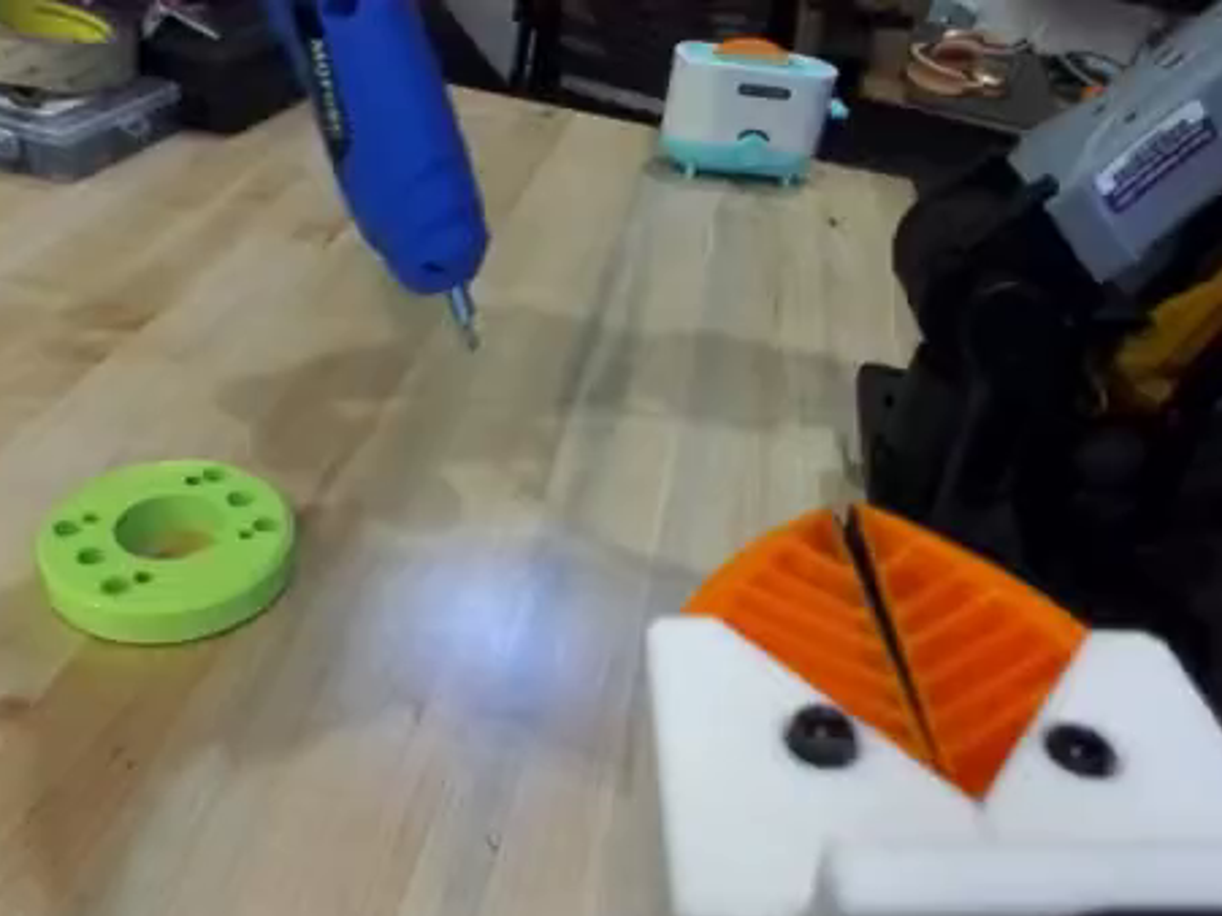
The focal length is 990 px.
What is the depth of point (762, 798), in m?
0.106
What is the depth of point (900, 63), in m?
1.970
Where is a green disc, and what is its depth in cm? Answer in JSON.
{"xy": [166, 546], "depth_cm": 38.3}
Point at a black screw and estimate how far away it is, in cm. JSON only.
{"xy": [822, 733], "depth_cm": 11.5}
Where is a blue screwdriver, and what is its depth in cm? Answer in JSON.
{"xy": [353, 42], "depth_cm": 28.9}
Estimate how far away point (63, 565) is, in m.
0.345
